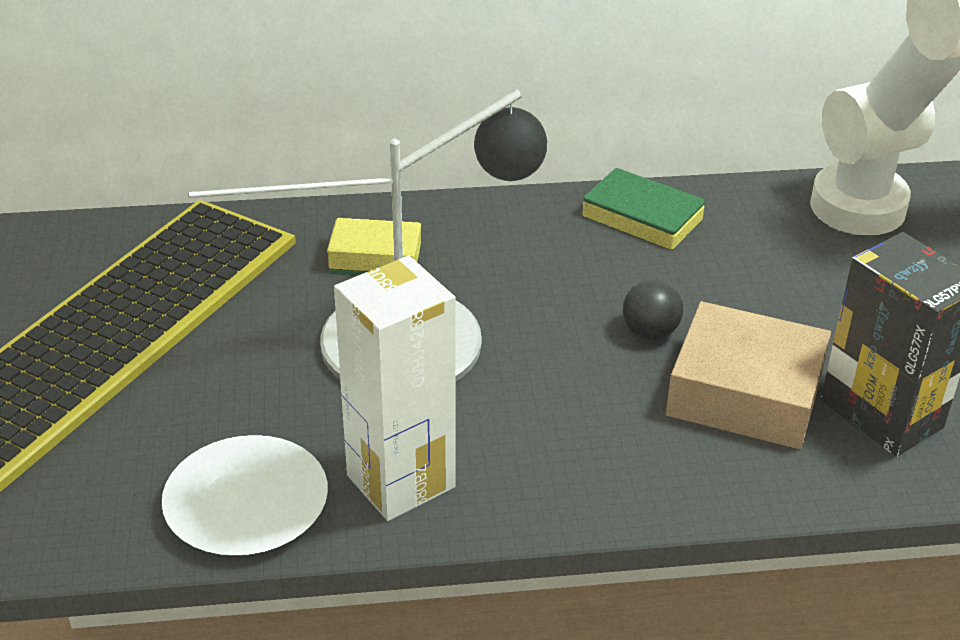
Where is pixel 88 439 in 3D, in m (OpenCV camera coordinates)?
(-0.354, 0.108, 1.259)

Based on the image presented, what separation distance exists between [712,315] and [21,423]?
2.113 feet

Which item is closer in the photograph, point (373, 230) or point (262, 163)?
point (373, 230)

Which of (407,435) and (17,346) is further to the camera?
(17,346)

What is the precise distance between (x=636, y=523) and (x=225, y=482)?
0.36 meters

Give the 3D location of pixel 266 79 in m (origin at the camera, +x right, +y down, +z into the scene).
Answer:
(-0.254, -0.286, 1.656)

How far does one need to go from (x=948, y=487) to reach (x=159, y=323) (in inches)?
29.57

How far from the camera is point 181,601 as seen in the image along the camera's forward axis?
44.99 inches

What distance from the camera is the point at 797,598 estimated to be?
2.30 metres

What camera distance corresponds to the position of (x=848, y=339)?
4.088 feet

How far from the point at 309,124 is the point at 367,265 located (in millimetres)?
331

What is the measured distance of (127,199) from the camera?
5.705 feet

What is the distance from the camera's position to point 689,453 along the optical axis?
49.35 inches

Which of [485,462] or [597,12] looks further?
[597,12]

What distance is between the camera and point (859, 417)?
4.176 ft

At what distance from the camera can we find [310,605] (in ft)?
7.43

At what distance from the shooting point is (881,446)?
1.26 meters
